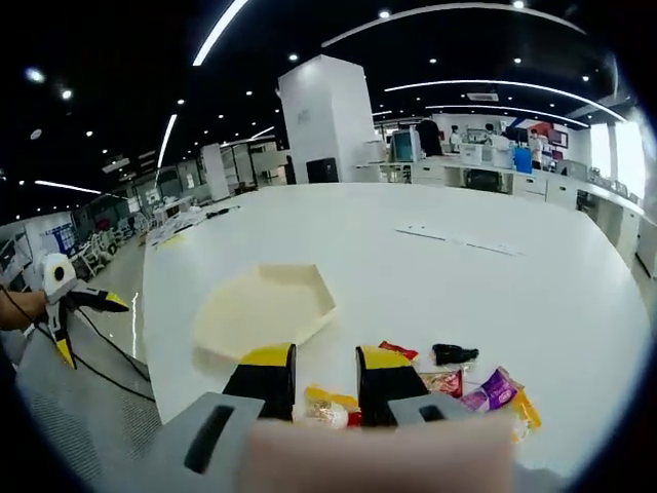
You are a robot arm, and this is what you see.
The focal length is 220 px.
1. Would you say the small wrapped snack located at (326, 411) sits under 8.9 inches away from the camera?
yep
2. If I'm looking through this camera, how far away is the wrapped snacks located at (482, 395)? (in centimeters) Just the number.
11.8
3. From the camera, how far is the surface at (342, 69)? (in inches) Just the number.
97.3
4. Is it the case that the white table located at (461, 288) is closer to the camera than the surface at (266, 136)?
yep
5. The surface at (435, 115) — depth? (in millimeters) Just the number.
5056
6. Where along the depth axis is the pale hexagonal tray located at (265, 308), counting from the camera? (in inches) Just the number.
12.3
